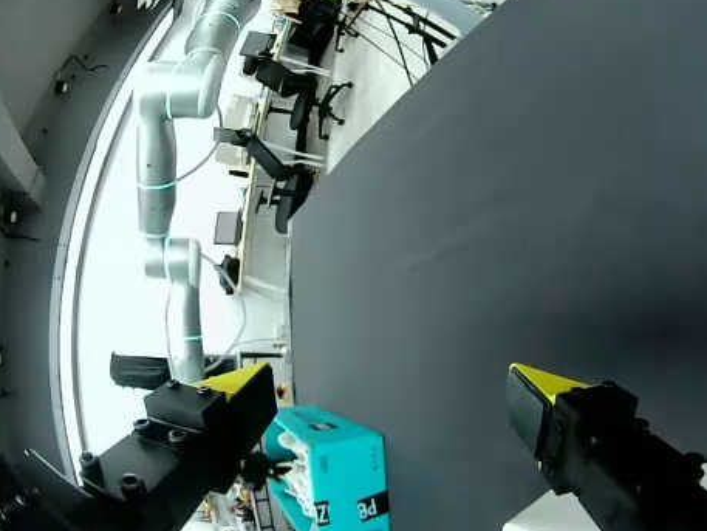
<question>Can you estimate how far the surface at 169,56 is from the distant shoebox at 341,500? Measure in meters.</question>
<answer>5.01</answer>
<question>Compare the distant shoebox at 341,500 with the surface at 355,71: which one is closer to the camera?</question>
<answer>distant shoebox at 341,500</answer>
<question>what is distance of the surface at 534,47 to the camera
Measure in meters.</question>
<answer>0.33</answer>
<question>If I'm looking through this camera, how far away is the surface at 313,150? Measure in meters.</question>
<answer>3.68</answer>
